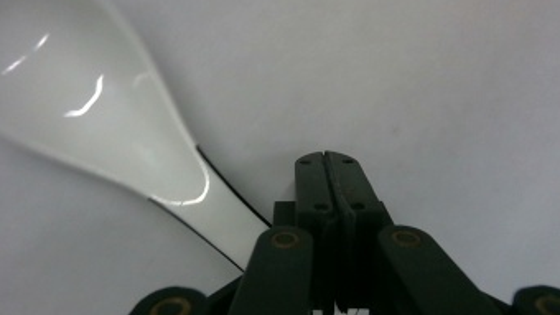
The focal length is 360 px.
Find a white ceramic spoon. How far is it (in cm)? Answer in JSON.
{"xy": [55, 79], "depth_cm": 8.7}
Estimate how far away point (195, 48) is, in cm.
10.8
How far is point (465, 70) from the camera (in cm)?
12.2
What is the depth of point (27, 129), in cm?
9.8
